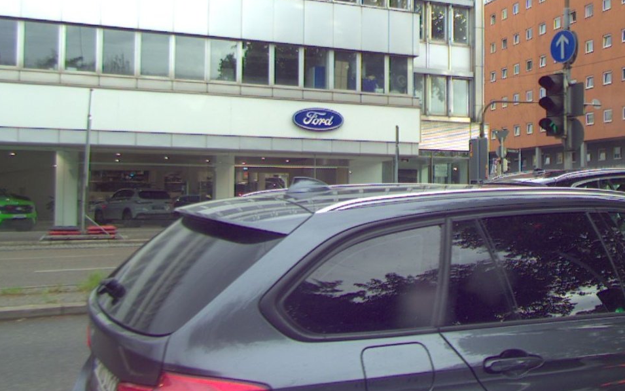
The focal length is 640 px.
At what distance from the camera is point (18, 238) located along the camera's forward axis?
1936cm

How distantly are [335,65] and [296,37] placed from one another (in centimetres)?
202

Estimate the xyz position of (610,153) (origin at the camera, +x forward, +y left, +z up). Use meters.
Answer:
(70.58, -33.92, 4.57)

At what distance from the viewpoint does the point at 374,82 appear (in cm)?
2703

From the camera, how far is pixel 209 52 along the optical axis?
29673 millimetres

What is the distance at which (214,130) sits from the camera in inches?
967

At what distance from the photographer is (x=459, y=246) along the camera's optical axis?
3377 mm

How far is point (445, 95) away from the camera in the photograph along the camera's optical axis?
31797 mm

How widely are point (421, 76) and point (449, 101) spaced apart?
190 cm

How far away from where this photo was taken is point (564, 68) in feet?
240

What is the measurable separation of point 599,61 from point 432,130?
46224 mm

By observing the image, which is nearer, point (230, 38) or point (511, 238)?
point (511, 238)

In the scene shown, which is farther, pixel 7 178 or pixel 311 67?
pixel 7 178

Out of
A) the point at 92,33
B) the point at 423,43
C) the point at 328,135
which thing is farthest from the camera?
the point at 423,43

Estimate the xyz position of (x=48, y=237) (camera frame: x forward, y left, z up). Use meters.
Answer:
(19.55, 7.59, -1.15)

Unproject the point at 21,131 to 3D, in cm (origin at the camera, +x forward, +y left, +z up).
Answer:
(2269, 978, 210)

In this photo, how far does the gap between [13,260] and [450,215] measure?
12.5 meters

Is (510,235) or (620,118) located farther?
(620,118)

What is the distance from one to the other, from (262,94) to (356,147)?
436 centimetres

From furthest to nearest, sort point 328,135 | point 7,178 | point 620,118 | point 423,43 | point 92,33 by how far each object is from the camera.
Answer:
point 620,118 → point 7,178 → point 423,43 → point 328,135 → point 92,33

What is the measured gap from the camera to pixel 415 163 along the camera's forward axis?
37598 mm

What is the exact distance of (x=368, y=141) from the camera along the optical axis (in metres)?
26.4

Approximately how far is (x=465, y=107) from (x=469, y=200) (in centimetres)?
3097
